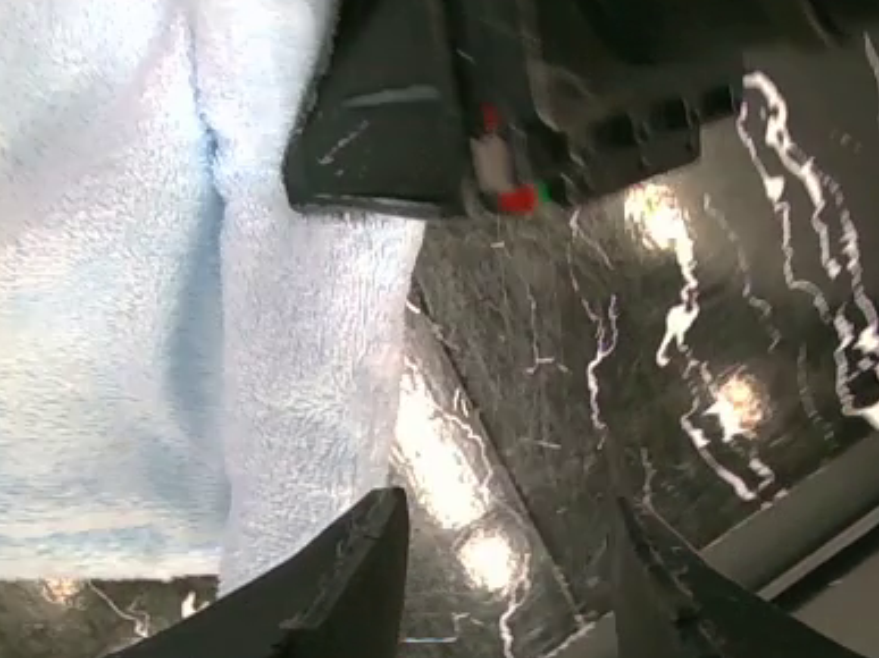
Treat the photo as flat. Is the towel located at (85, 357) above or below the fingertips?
above
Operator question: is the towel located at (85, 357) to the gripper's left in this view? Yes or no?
yes
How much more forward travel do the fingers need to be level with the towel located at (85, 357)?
about 76 millimetres
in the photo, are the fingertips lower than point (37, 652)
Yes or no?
no
